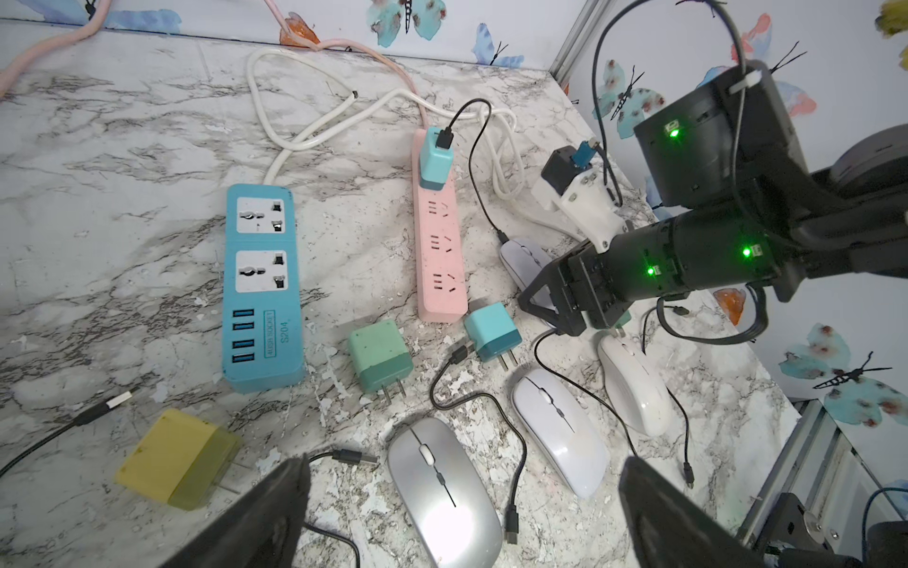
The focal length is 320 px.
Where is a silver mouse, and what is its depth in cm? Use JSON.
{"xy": [442, 486], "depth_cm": 23.2}
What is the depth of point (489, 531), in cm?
23.2
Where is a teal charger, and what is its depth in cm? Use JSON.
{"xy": [434, 157], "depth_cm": 31.5}
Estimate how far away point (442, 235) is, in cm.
32.8
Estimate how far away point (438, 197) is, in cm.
34.9
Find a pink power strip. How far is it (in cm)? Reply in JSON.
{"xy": [439, 256], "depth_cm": 31.5}
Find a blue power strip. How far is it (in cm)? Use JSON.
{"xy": [260, 295], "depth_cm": 23.6}
